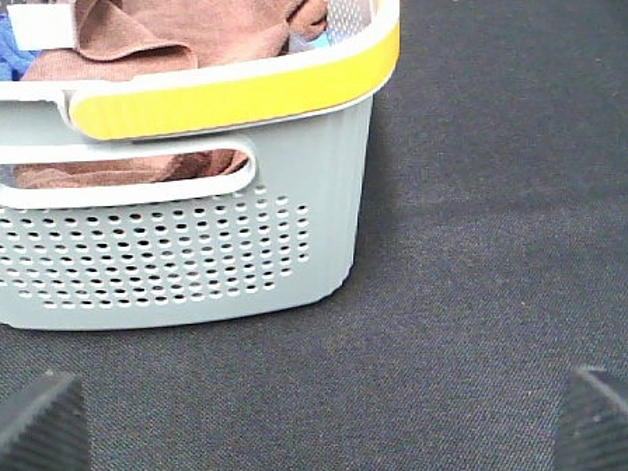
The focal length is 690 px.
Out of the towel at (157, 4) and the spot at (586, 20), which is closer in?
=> The towel at (157, 4) is closer to the camera.
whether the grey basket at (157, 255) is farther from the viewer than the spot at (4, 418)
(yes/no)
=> yes
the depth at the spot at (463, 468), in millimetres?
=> Its depth is about 361 mm.
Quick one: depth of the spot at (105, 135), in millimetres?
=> Close to 280 mm.
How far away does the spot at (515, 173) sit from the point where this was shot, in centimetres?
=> Maybe 50.5 cm.
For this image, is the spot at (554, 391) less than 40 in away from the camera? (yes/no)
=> yes
